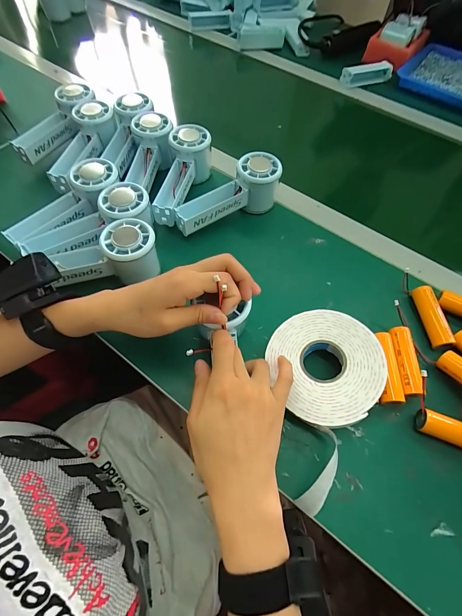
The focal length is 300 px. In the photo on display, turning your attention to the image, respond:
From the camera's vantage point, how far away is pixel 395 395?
28.4cm

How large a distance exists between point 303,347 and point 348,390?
0.057m

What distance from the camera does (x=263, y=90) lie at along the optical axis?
0.759 meters

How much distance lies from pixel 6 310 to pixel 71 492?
16.2 cm

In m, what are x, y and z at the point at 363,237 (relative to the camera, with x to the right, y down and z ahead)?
(0.184, -0.098, 0.413)

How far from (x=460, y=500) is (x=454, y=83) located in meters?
0.778

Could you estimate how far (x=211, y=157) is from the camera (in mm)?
498

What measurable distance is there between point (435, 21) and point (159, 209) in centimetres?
87.1

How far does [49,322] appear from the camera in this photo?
271 millimetres

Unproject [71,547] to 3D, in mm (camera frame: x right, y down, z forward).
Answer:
(-106, 159, 199)

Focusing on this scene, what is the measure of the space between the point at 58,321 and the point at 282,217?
12.01 inches

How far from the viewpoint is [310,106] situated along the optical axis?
2.457ft

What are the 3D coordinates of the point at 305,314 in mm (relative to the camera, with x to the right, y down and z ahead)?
(79, 7, 315)

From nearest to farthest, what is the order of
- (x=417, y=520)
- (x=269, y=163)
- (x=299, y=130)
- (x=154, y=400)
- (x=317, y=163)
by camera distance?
(x=417, y=520)
(x=269, y=163)
(x=154, y=400)
(x=299, y=130)
(x=317, y=163)

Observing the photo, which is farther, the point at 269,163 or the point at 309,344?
the point at 269,163

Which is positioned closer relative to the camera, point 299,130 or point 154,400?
point 154,400

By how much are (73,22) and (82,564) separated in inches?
44.86

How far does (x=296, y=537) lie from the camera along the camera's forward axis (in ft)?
0.772

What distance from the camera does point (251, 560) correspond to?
7.60 inches

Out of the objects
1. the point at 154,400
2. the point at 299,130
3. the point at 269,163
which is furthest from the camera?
the point at 299,130

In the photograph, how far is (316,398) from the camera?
0.273 metres

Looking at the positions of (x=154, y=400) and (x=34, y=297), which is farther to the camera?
(x=154, y=400)

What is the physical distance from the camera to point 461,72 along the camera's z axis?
64.0 centimetres
